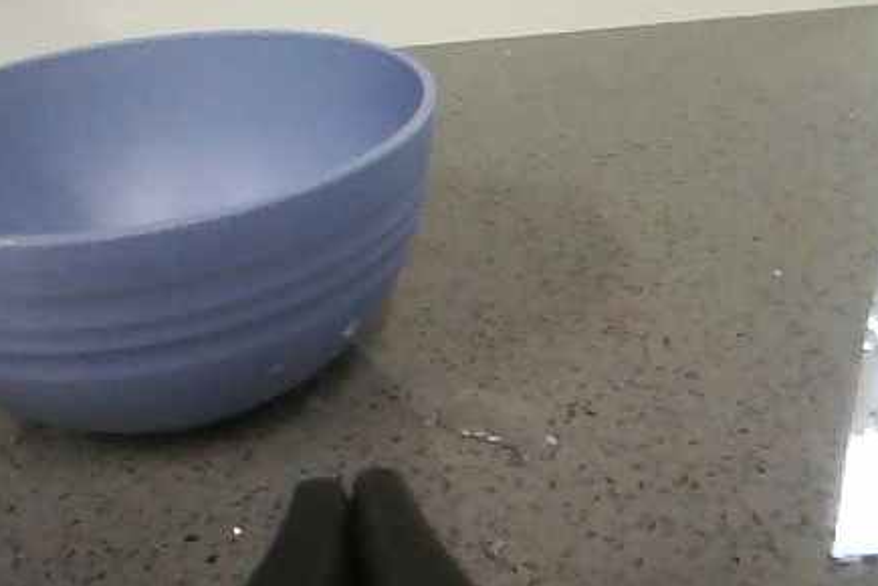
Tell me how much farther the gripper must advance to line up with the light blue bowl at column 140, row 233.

Around 3.2 in.

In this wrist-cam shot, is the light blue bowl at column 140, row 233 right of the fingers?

No.

